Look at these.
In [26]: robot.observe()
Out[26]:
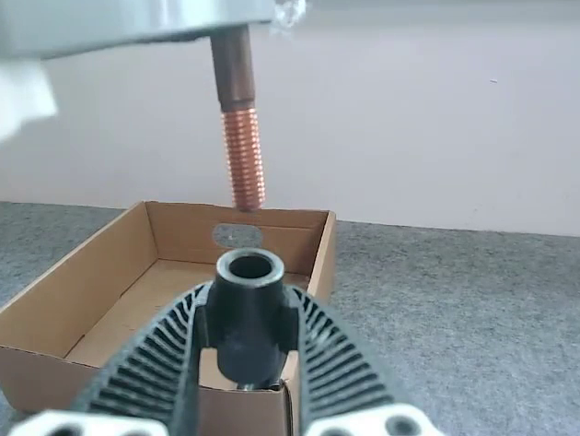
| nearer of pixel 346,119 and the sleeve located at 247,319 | The sleeve located at 247,319 |
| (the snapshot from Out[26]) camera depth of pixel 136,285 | 0.387 m |
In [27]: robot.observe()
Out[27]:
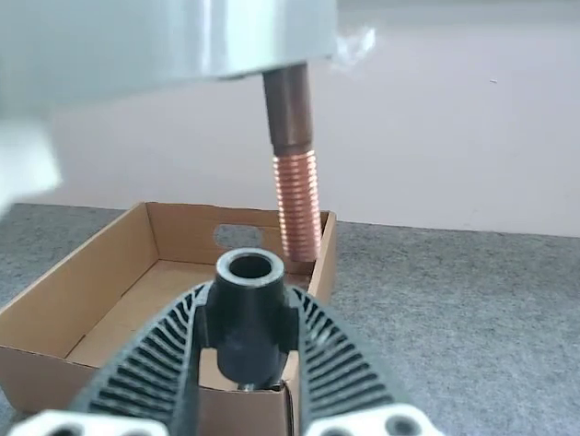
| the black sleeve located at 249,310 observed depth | 0.107 m |
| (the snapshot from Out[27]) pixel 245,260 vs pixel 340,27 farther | Pixel 340,27 |
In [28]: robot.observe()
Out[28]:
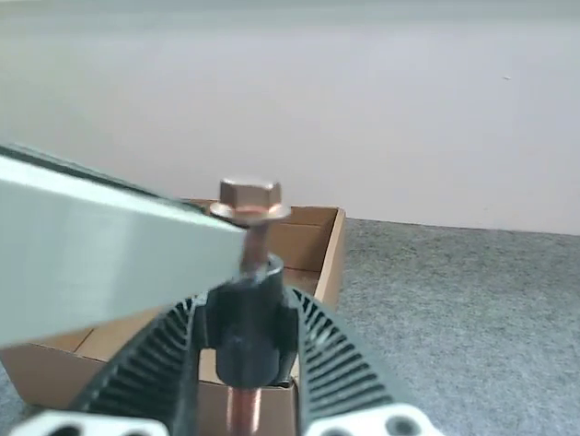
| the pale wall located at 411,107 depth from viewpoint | 0.396 m |
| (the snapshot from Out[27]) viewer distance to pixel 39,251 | 0.463 m |
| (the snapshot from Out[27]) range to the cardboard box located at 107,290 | 0.346 m |
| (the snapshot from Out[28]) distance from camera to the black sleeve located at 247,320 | 0.107 m |
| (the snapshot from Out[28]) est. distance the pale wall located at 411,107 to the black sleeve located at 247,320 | 0.341 m |
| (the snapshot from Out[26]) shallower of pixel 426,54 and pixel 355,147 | Pixel 426,54 |
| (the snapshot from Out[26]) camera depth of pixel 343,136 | 0.429 m |
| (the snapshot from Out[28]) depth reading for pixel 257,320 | 0.108 m |
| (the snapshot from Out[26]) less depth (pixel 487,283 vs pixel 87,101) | Pixel 487,283 |
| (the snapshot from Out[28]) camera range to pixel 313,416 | 0.077 m |
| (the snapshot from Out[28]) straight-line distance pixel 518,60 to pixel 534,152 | 0.087 m |
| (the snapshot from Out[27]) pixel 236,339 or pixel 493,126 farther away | Pixel 493,126 |
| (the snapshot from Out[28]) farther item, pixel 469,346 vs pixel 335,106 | Pixel 335,106 |
